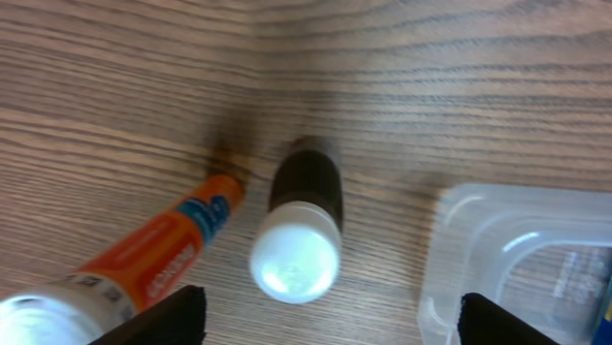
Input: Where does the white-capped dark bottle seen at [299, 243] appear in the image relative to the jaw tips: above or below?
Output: above
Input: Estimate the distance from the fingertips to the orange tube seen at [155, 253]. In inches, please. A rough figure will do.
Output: 3
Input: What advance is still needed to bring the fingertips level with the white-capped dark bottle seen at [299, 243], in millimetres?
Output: 14
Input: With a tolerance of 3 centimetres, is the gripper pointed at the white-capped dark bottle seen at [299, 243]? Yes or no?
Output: yes
